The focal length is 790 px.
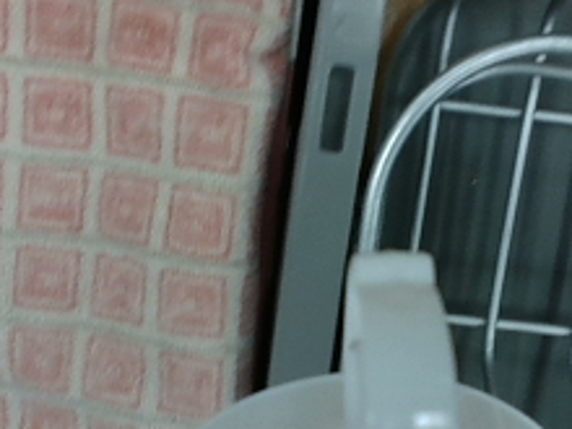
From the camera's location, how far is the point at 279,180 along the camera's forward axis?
22.4 cm

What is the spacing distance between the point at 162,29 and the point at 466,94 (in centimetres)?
11.4

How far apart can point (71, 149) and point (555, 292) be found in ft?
0.588

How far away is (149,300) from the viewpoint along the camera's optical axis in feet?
0.723

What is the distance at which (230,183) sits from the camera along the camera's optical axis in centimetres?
20.8

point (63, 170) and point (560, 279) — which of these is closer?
point (63, 170)

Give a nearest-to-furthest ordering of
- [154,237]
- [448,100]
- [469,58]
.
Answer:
1. [469,58]
2. [154,237]
3. [448,100]

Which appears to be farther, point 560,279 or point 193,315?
point 560,279

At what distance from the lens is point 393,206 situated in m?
0.286

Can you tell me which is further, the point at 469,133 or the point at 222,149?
the point at 469,133

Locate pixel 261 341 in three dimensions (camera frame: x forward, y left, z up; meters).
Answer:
(0.231, 0.007, -0.037)

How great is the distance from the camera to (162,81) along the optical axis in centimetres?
21.1

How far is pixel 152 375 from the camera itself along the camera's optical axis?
0.224 metres

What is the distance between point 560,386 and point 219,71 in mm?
182

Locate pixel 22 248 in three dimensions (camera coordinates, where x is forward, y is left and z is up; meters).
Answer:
(0.227, 0.073, -0.010)

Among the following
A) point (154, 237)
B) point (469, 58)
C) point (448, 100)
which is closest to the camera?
point (469, 58)

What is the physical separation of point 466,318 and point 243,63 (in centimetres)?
12.7

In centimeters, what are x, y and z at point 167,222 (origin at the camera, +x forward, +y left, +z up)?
(21.5, 3.1, -0.2)

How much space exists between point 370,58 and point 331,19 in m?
0.013

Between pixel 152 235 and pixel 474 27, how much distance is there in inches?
5.43

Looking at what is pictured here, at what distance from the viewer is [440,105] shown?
266 mm

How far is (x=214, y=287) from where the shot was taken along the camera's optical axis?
0.707 ft

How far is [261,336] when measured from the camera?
0.756ft
